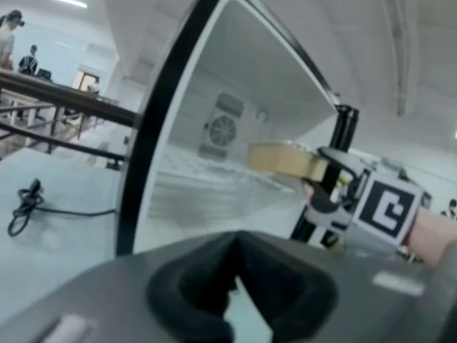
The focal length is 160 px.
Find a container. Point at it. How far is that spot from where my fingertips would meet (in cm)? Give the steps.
Where the fingertips would meet: at (244, 225), depth: about 11.0 cm
Container: at (284, 161), depth: about 21.4 cm
Forward = object depth - fingertip depth = 21.4 - 11.0 = 10.4 cm
Right of the fingertips: about 6.3 cm
Down from the fingertips: about -4.3 cm
Straight-line distance = sqrt(forward^2 + right^2 + down^2) = sqrt(10.4^2 + 6.3^2 + (-4.3)^2) = 12.9 cm
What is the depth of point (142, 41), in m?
2.699
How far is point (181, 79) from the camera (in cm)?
13.9
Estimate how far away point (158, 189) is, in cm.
34.1
